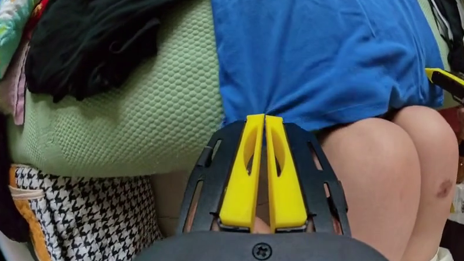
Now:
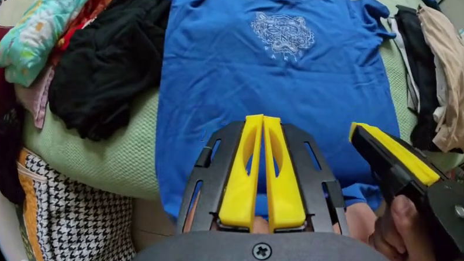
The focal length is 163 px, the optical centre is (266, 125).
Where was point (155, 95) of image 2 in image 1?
[198, 6]
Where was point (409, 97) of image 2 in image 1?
[439, 26]
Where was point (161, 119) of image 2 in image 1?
[221, 29]
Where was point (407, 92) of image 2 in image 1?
[436, 22]
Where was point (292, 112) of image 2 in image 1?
[371, 23]
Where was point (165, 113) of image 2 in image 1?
[226, 20]
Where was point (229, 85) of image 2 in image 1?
out of view
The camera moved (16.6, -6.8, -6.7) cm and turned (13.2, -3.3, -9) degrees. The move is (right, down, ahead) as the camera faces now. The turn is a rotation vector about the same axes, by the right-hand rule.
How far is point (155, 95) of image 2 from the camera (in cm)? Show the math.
Same point in image 1: (198, 6)
Lens distortion: too large to triangulate
Estimated depth: about 28.4 cm
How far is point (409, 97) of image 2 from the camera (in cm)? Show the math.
Same point in image 1: (439, 26)
Lens distortion: too large to triangulate
Estimated depth: about 33.4 cm
